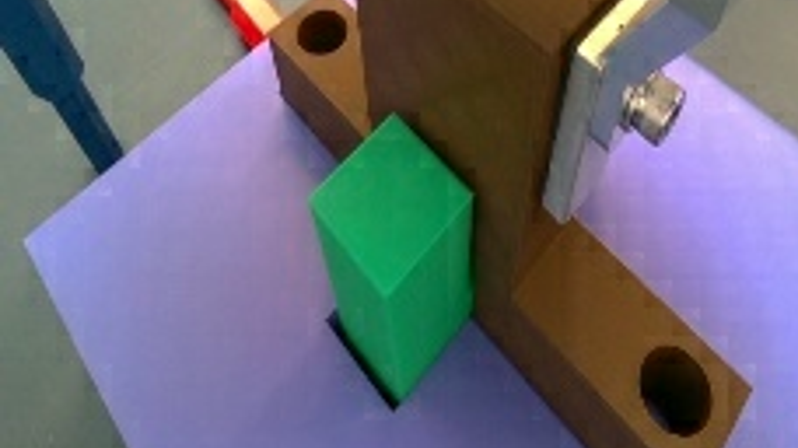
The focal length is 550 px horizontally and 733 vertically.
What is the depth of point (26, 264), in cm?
25.5
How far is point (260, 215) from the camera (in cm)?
20.2
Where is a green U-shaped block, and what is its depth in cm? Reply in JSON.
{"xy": [393, 222], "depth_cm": 13.7}
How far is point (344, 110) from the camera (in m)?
0.198
